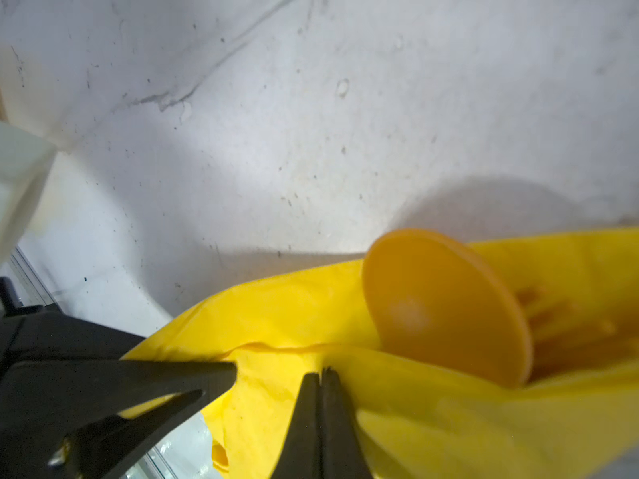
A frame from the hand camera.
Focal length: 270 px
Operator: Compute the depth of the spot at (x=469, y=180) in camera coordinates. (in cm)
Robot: The depth is 6.5 cm.
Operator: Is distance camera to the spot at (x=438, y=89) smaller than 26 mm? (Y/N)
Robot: N
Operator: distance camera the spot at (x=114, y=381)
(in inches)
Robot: Close to 3.9 in.
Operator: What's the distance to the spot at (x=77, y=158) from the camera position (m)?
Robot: 0.189 m, roughly.
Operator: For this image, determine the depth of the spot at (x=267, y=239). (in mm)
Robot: Estimated at 105 mm.
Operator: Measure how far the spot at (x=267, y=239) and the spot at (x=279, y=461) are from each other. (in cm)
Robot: Around 6.5 cm, point to point.
